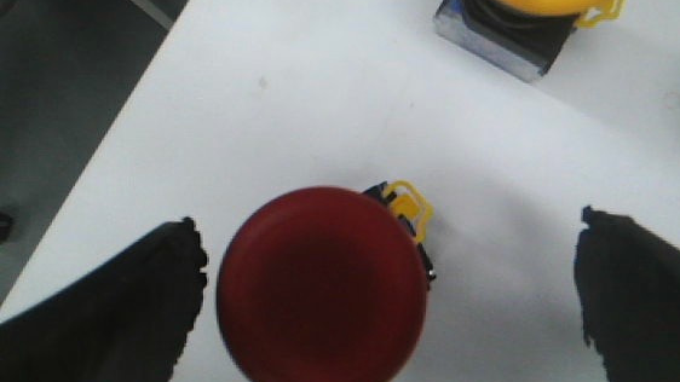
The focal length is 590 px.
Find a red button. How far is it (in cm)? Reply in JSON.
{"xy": [323, 283], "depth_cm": 10.6}
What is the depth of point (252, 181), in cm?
18.4
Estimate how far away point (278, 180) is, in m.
0.18
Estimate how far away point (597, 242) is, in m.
0.11
